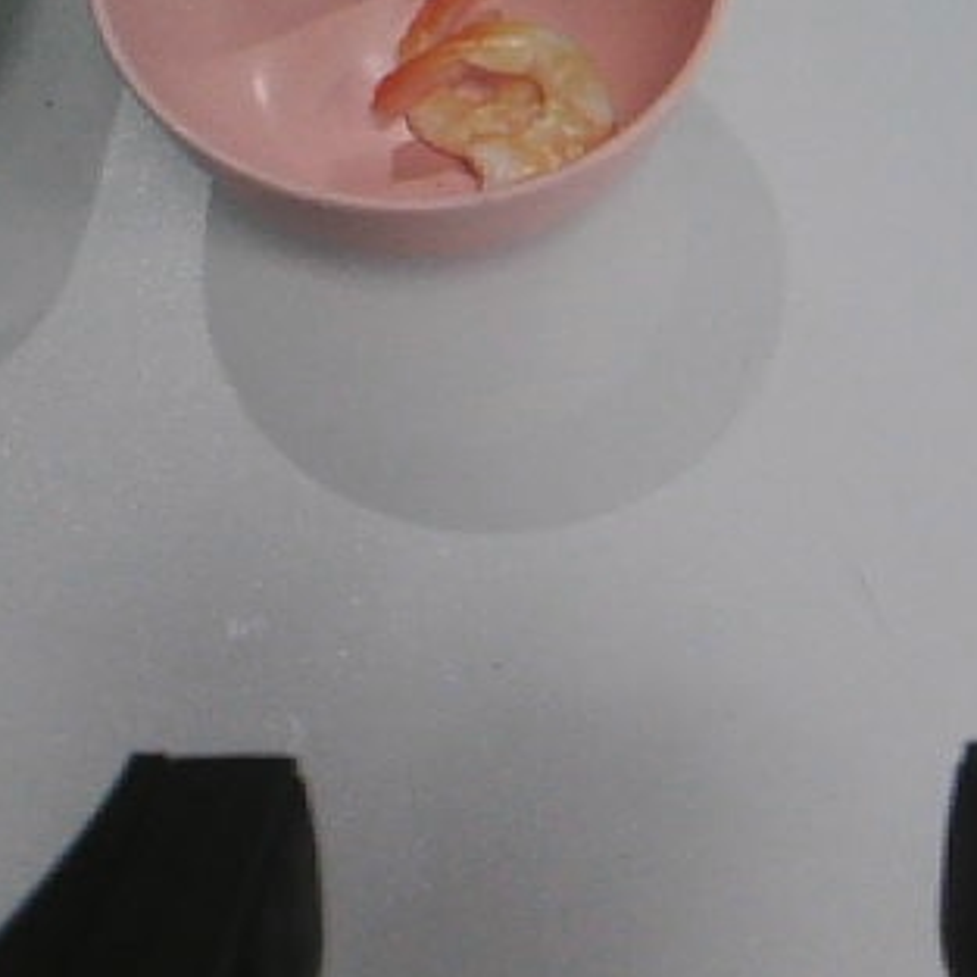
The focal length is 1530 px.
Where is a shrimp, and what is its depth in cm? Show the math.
Pixel: (504, 95)
Endpoints: (427, 143), (586, 55)
Apparent span = √((586 - 427)² + (143 - 55)²) = 182 px
Physical span ≈ 4.2 cm
Distance = focal length · physical span / apparent span = 1530 · 4.2 / 182 = 35.3 cm
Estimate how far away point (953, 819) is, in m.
0.105
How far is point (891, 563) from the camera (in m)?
0.336
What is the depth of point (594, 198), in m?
0.324
